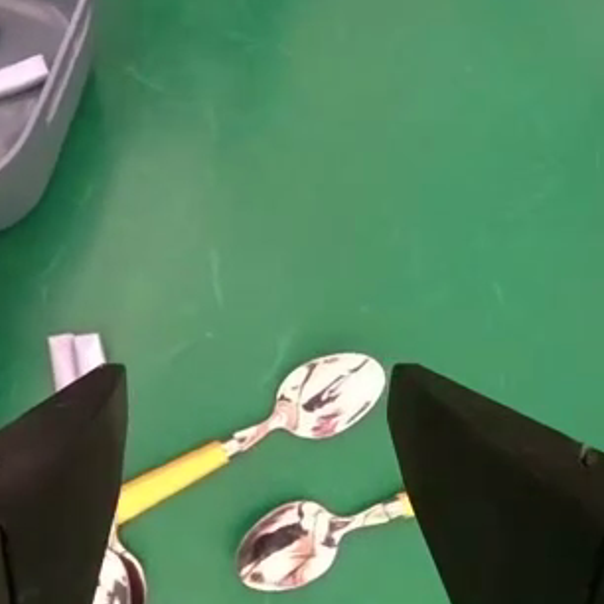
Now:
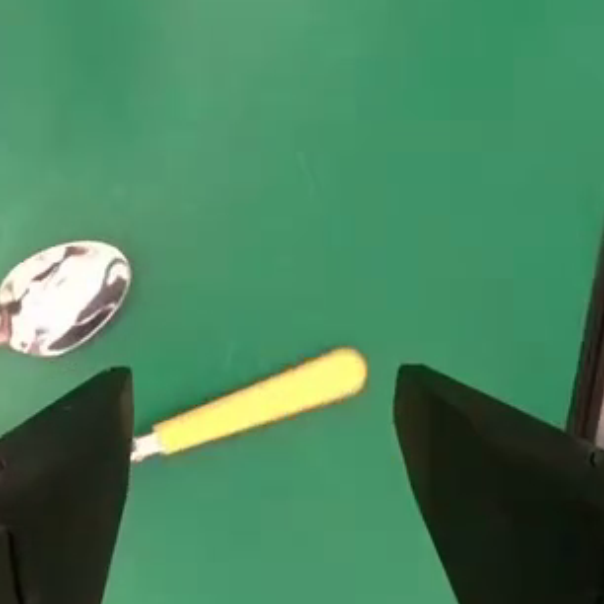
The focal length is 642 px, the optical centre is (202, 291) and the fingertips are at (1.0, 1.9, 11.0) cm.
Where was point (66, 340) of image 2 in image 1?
[328, 427]
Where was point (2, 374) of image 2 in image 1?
[281, 451]
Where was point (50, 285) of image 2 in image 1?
[316, 385]
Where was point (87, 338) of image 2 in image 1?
[346, 427]
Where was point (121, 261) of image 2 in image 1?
[377, 370]
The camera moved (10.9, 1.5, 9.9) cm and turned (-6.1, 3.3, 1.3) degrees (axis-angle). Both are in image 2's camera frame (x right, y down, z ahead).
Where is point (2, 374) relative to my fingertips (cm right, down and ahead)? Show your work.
Same point in image 1: (281, 451)
Lens distortion: small
Without the rotation = (281, 451) rotated by (6.1, -3.3, -1.3) degrees = (245, 378)
Parallax in x = 245 - 2 = 243 px
Pixels from centre = 245 - 202 = 43 px
Depth = (focal length * move right - pixels from centre * move ahead) / parallax = (642 * 10.9 - 43 * 9.9) / 243 = (6997.8 - 425.7) / 243 = 6572.1 / 243 = 27.0 cm
Right of the camera = (x - centre x) * depth / focal length = (2 - 202) * 27.0 / 642 = -8.4 cm
Down from the camera = (y - centre y) * depth / focal length = (374 - 291) * 27.0 / 642 = 3.5 cm
Offset = (right, down, depth) - fingertips = (-8.4, 3.5, 27.0) - (1.0, 1.9, 11.0) = (-9.4, 1.6, 16.0) cm
Would the fingertips close on that exact spot? no
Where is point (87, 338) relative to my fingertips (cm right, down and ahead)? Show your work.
Same point in image 1: (346, 427)
Lens distortion: small
Without the rotation = (346, 427) rotated by (6.1, -3.3, -1.3) degrees = (308, 353)
Parallax in x = 308 - 87 = 221 px
Pixels from centre = 308 - 202 = 106 px
Depth = (focal length * move right - pixels from centre * move ahead) / parallax = (642 * 10.9 - 106 * 9.9) / 221 = (6997.8 - 1049.4) / 221 = 5948.4 / 221 = 26.9 cm
Right of the camera = (x - centre x) * depth / focal length = (87 - 202) * 26.9 / 642 = -4.8 cm
Down from the camera = (y - centre y) * depth / focal length = (338 - 291) * 26.9 / 642 = 2.0 cm
Offset = (right, down, depth) - fingertips = (-4.8, 2.0, 26.9) - (1.0, 1.9, 11.0) = (-5.8, 0.1, 15.9) cm
Would the fingertips close on that exact spot? no
